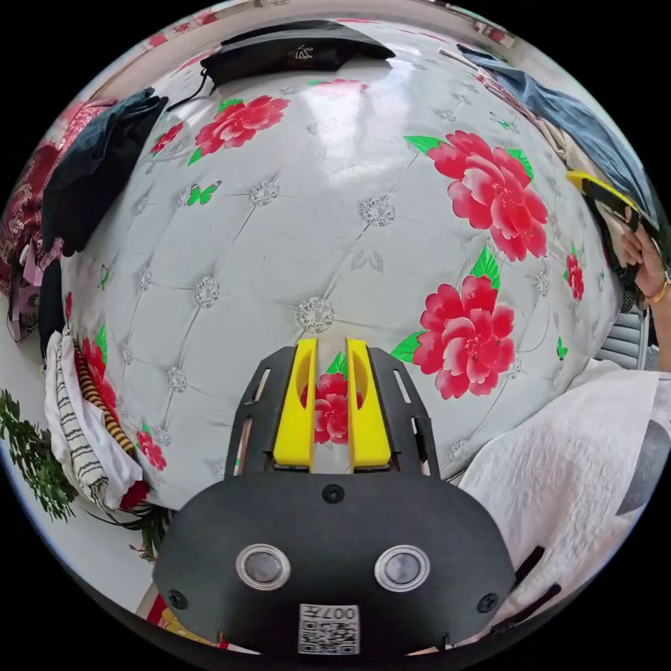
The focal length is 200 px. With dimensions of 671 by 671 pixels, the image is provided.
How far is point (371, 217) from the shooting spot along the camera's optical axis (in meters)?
0.167

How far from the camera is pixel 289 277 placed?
0.176m

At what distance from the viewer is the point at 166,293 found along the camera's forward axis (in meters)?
0.181

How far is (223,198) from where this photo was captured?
0.556 ft

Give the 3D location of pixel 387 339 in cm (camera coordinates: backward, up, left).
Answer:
(-17.9, 0.2, -4.6)

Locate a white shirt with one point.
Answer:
(580, 454)

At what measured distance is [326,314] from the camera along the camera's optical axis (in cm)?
17.9

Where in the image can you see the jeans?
[573,119]

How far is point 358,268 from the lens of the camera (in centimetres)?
17.3

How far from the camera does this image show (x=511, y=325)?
0.564 ft

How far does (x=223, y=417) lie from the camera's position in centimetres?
18.9

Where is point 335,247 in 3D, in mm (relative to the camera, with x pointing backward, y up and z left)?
(-172, 88, 2)

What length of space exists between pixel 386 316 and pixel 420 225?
10.0cm

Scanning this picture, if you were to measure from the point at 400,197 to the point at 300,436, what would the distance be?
0.720ft

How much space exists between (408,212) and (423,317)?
0.350 feet

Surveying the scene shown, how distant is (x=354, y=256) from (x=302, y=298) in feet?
0.199
